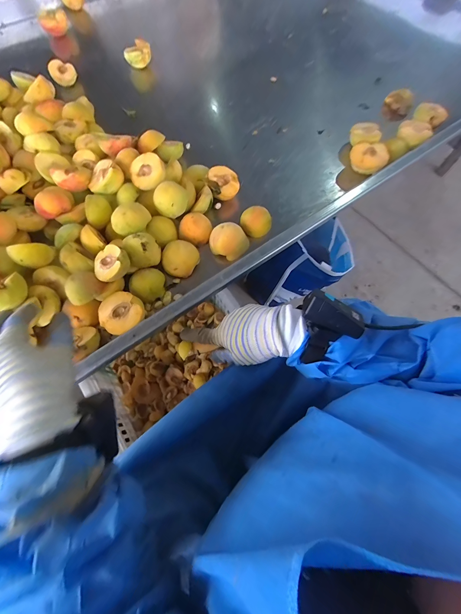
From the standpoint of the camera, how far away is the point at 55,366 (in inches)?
10.59

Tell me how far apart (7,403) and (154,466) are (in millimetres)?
186

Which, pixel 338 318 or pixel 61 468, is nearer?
pixel 61 468

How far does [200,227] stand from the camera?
1.568ft

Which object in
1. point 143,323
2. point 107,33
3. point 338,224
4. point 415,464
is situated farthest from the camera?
point 107,33

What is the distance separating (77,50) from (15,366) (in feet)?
3.089

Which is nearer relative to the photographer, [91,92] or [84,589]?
[84,589]

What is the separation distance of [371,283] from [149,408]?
2.493ft

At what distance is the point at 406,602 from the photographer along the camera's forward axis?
0.145 meters

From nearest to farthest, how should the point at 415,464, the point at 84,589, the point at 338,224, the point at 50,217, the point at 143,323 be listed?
the point at 415,464
the point at 84,589
the point at 143,323
the point at 50,217
the point at 338,224

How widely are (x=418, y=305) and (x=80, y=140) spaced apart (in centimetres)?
98.3

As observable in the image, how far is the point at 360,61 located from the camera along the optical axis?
708 millimetres

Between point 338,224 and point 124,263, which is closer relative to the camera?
point 124,263

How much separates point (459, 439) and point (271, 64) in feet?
3.147

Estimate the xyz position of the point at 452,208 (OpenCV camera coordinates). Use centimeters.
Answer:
(83.4, -36.8, 100.4)

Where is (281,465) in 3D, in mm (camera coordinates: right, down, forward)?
(51, 158, 267)

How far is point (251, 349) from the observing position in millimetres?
346

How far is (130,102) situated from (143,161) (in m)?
0.380

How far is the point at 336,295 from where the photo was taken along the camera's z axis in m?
0.883

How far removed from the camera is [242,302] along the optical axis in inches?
34.17

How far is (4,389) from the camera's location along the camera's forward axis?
25.1cm

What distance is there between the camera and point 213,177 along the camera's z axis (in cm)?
49.9

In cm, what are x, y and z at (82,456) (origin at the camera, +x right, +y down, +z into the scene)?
(-13.2, 13.4, 24.0)
